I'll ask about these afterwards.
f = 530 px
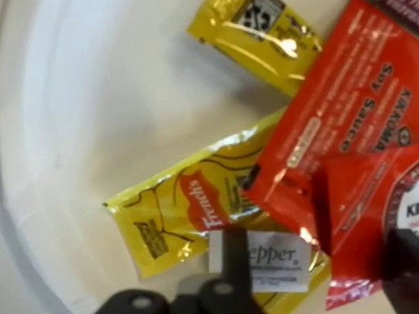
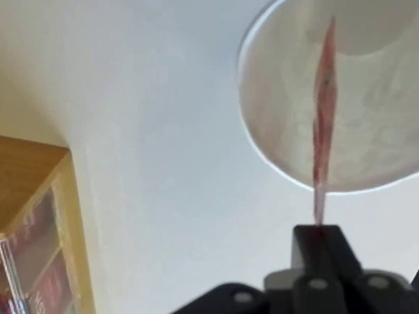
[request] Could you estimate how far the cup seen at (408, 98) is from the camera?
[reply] 24.4 centimetres.
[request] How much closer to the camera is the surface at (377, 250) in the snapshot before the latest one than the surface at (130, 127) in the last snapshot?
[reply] 20.7 centimetres.
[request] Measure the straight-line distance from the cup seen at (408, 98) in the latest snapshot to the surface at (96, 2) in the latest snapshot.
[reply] 18.8 centimetres.
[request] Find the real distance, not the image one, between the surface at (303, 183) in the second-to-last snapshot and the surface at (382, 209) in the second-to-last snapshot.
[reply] 2.7 centimetres.
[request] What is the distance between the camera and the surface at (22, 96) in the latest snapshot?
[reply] 37.8 centimetres.
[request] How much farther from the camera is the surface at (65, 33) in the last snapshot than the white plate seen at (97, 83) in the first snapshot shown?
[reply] 16.1 centimetres.
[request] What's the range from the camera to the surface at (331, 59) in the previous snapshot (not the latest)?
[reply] 17.1 centimetres.
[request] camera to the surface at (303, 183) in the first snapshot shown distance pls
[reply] 15.6 centimetres.
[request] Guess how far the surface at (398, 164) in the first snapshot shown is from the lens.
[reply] 16.4 centimetres.
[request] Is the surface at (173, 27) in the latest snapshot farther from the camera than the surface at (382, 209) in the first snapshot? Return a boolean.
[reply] True
